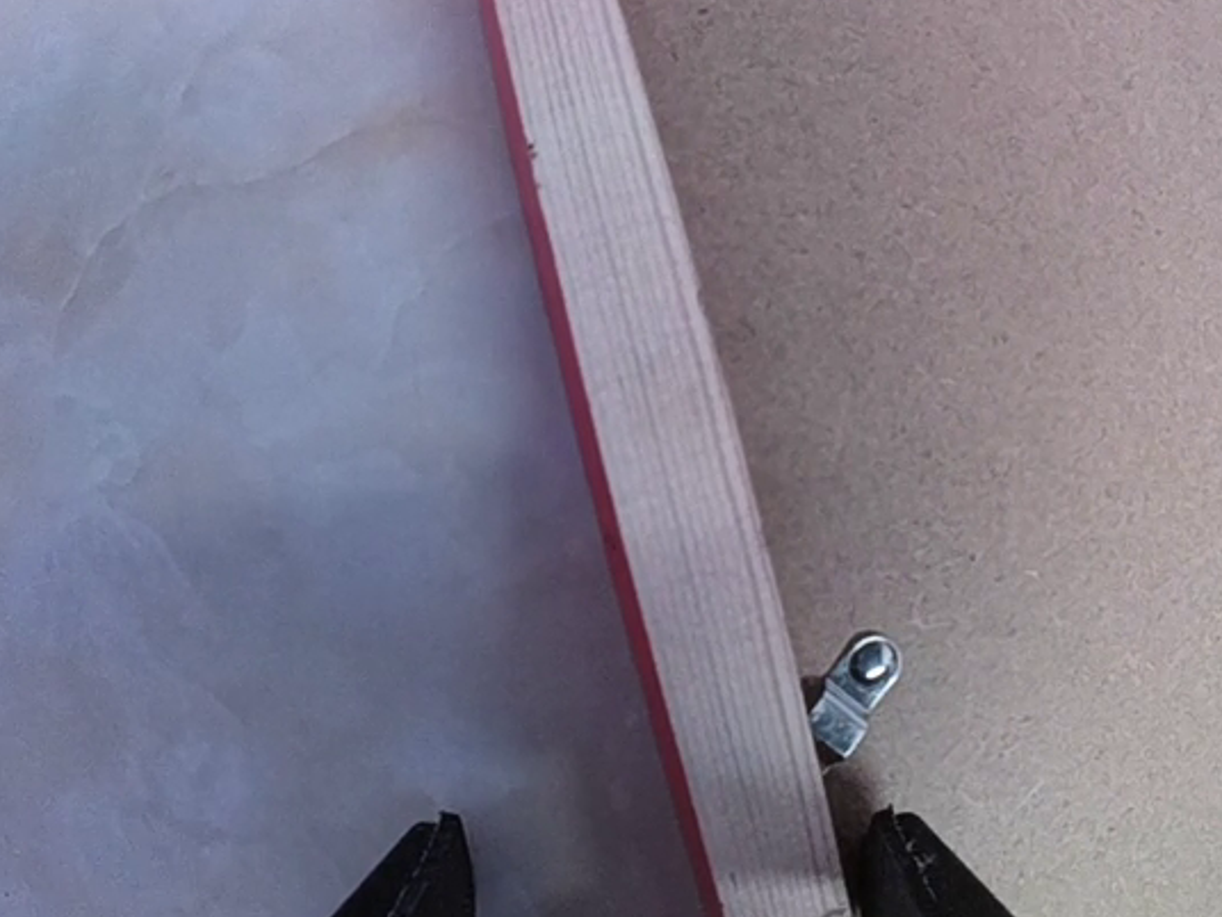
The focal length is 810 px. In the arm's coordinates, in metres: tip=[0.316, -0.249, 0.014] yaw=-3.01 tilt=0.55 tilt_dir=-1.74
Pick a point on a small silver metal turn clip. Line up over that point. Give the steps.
Small silver metal turn clip: at (856, 694)
Going straight down, the gripper lands at: (655, 840)
Offset right in the picture ≈ 0.028 m
Offset up in the picture ≈ 0.020 m
Picture right, in the arm's axes = (cos(yaw), sin(yaw)) = (cos(-3.01), sin(-3.01)) = (-0.991, -0.131)
Picture up, in the arm's axes = (-sin(yaw), cos(yaw)) = (0.131, -0.991)
Move = offset right × picture right + offset up × picture up = 0.028 × (-0.991, -0.131) + 0.020 × (0.131, -0.991) = (-0.025, -0.023) m
Goal = tip + move = (0.316, -0.249) + (-0.025, -0.023) = (0.291, -0.272) m
Distance to move = √((-0.025)² + (-0.023)²) = 0.034 m
Already lined up (within 0.02 m)? 0.034 ≥ 0.02, so no
